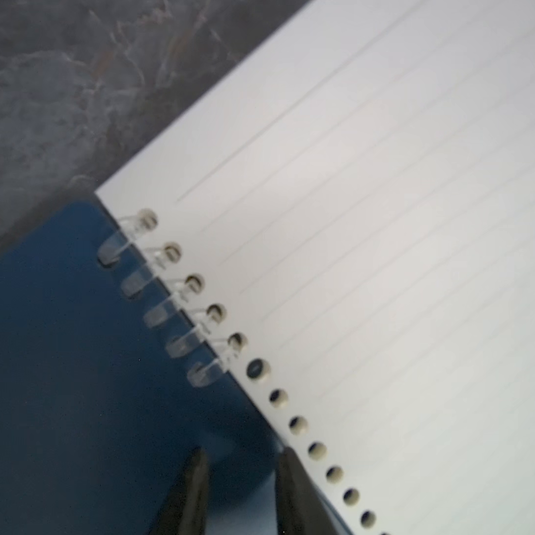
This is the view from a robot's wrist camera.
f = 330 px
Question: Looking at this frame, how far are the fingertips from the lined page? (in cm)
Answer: 8.8 centimetres

